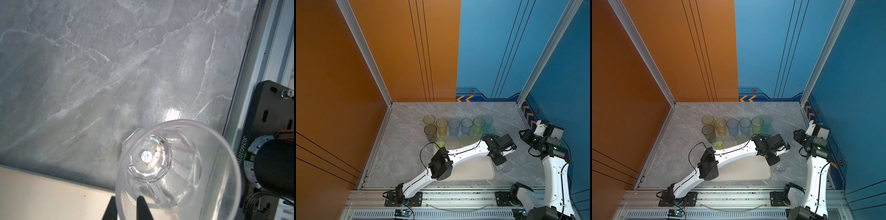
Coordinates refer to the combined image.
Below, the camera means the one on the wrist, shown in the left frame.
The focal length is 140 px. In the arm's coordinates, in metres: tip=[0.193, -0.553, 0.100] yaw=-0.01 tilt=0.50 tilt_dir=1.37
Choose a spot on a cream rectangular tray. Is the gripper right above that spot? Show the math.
Cream rectangular tray: at (17, 208)
Going straight down, the gripper lands at: (119, 170)
Error right in the image ≈ -0.115 m
Error up in the image ≈ -0.036 m
Image right, in the arm's axes = (cos(yaw), sin(yaw)) = (cos(-0.01), sin(-0.01)) = (1.000, -0.010)
Image up, in the arm's axes = (-sin(yaw), cos(yaw)) = (0.010, 1.000)
Move = error right × image right + error up × image up = -0.115 × (1.000, -0.010) + (-0.036) × (0.010, 1.000) = (-0.115, -0.035) m
Goal = tip + move = (0.193, -0.553) + (-0.115, -0.035) = (0.078, -0.588) m
Length of the move = √((-0.115)² + (-0.035)²) = 0.120 m
Lined up (within 0.02 m)? 0.120 ≥ 0.02, so no
